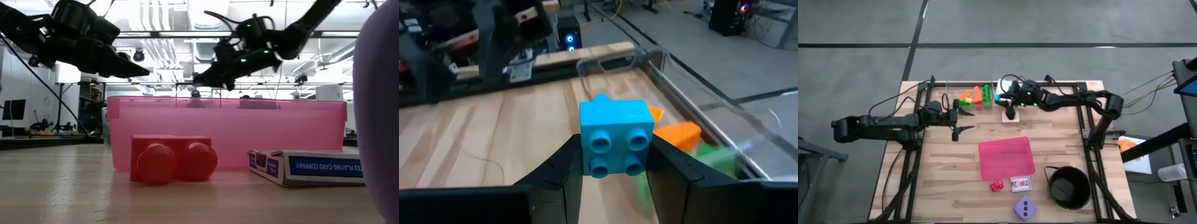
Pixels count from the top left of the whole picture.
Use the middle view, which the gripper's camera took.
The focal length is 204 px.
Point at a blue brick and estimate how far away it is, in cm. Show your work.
Pixel: (616, 139)
Endpoints: (580, 136), (653, 133)
Apparent size = sqrt((653 - 580)^2 + (136 - 133)^2) = 73 px
Physical size ≈ 3.2 cm
Distance = focal length * physical size / apparent size = 204 * 3.2 / 73 = 8.9 cm
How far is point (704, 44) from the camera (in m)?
2.59
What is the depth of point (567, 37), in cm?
200.4
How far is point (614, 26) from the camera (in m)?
3.28
